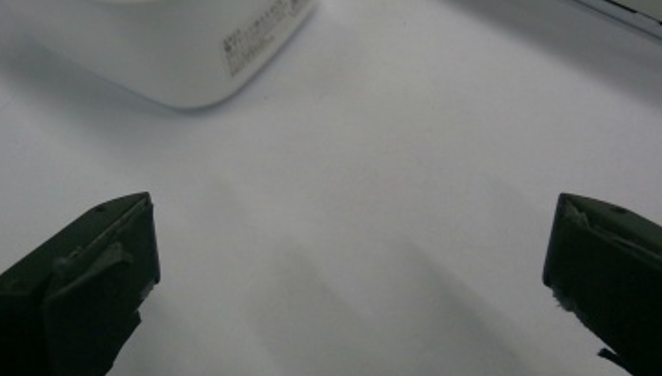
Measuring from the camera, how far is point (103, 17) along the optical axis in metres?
0.122

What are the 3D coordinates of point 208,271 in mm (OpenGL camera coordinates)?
(-41, -28, -131)

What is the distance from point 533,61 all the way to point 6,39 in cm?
25.1

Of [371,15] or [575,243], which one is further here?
[371,15]

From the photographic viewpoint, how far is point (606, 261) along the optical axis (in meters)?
0.074

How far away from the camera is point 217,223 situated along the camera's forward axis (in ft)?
0.458

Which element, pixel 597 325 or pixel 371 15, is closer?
pixel 597 325

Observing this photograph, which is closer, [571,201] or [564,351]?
[571,201]

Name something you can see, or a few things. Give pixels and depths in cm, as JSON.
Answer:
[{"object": "printed label", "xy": [267, 20], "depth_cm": 15.9}]

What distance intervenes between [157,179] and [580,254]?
13.5 cm

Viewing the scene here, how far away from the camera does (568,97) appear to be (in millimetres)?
170

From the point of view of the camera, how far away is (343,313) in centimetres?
12.5

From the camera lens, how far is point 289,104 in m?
0.167

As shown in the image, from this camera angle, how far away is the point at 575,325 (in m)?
0.124

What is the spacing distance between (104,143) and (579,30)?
219 millimetres

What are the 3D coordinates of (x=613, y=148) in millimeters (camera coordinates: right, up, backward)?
(109, 15, -157)

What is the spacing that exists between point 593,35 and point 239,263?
0.190 meters

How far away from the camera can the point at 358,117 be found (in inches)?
6.46
